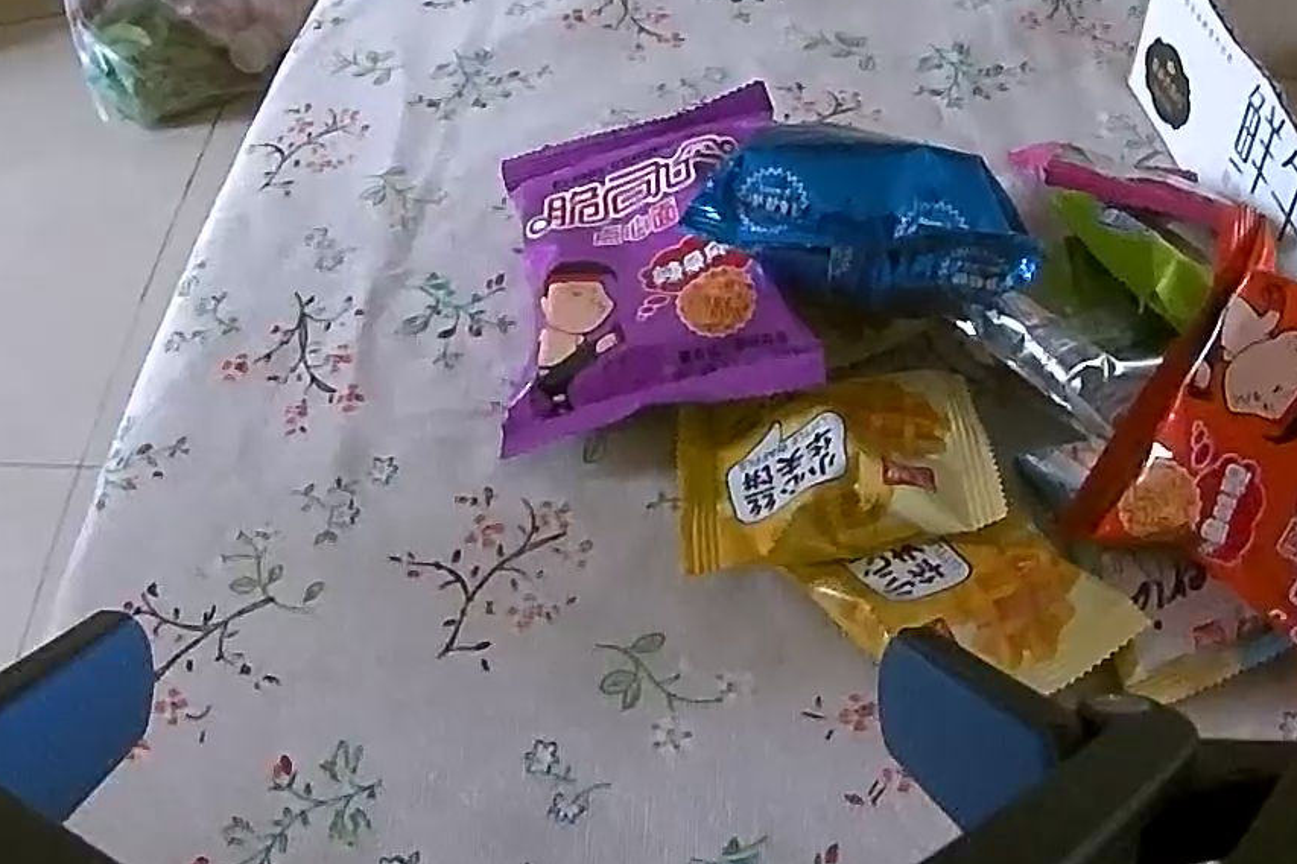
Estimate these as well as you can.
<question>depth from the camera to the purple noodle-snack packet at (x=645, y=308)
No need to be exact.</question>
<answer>~316 mm</answer>
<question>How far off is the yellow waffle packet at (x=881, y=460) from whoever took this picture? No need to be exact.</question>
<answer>~278 mm</answer>
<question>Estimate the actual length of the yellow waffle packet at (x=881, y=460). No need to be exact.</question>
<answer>~85 mm</answer>
